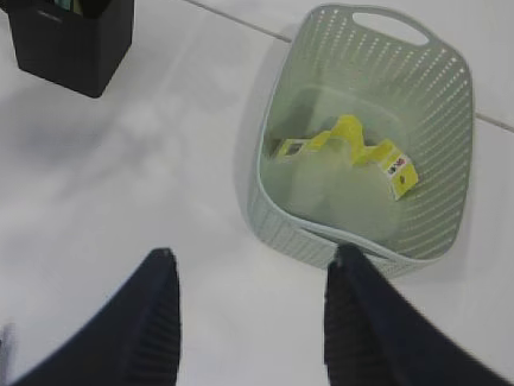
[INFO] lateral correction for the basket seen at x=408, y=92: right
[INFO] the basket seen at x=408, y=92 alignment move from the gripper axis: 0.151 meters right, 0.105 meters down
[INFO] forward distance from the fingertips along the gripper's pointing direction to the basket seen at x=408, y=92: 0.398 meters
